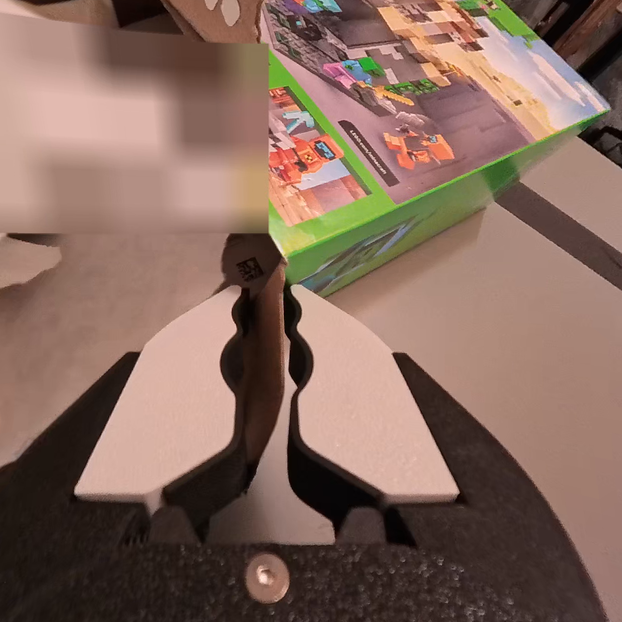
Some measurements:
Operator: Please compute the straight-line distance between the grey strip @ (564, 235) and the green lego box @ (424, 100). Report lengths in mm.
Robot: 242
Operator: Depth reading at the bag @ (14, 327) (mm)?
Robot: 151
Operator: Estimate the distance from the camera to the green lego box @ (424, 100). Report lengths in mm.
Robot: 176
Operator: Is the grey strip @ (564, 235) farther from the camera than the table @ (545, 399), or is it the other way around?
Robot: grey strip
Operator: What is the true 3D distance from the bag @ (14, 327) to the table @ (545, 399) (mm)?
Robot: 305
